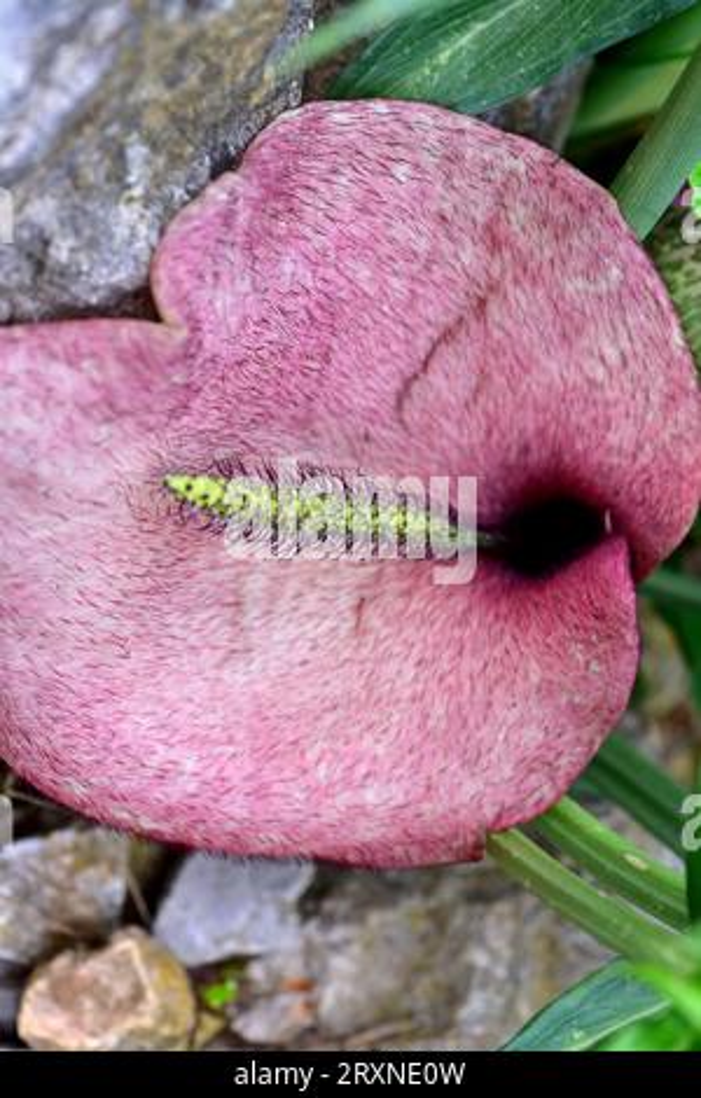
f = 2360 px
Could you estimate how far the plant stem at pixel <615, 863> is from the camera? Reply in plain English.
68.8 cm, roughly.

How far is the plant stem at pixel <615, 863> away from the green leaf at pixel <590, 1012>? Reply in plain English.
The distance is about 5.5 cm.

